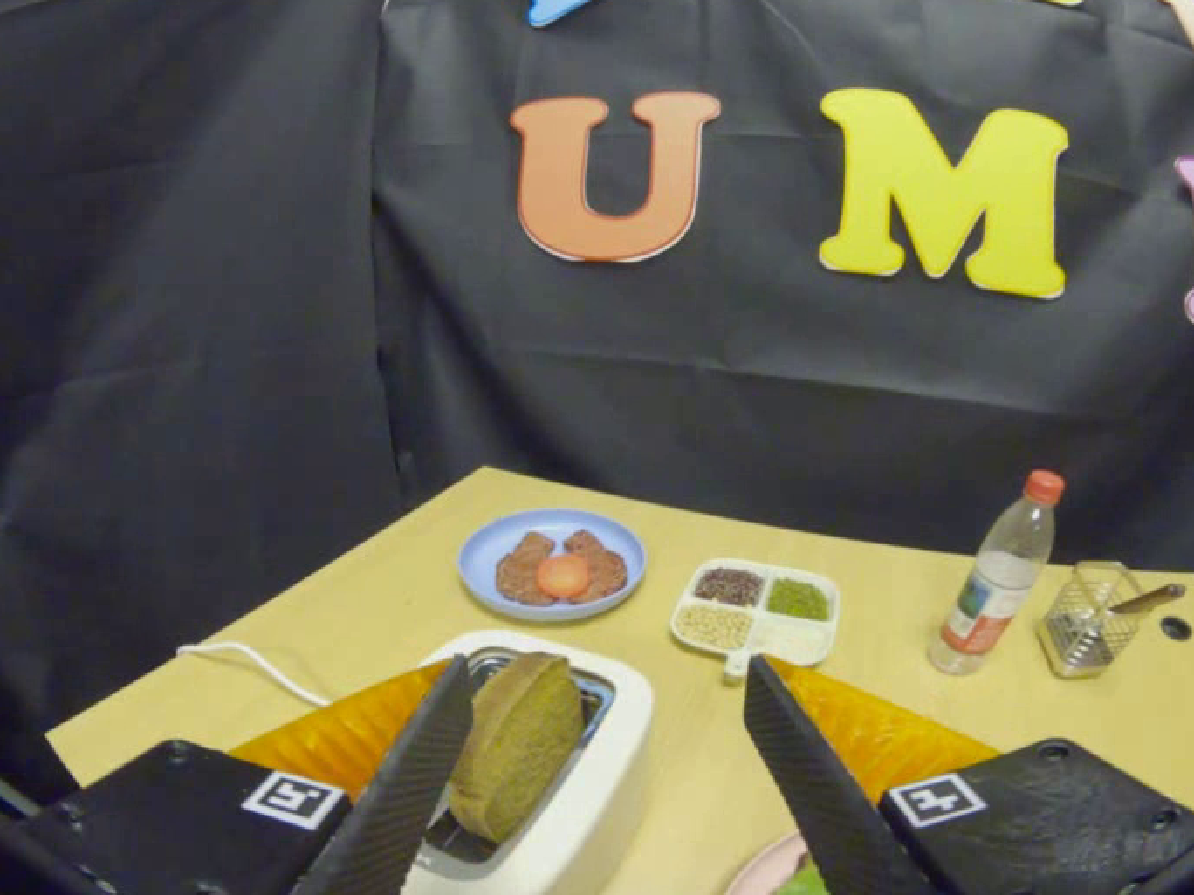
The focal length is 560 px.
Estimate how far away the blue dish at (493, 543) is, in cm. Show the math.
Real size ≈ 20.1 cm
Opposite edges: (458, 566), (645, 566)
Size in the image = 645 − 458 = 187 px
Distance from the camera = focal length × real size ÷ size in the image = 560 × 20.1 ÷ 187 = 60.2 cm
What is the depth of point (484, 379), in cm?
89.1
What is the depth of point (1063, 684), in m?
0.36
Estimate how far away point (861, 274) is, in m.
0.68
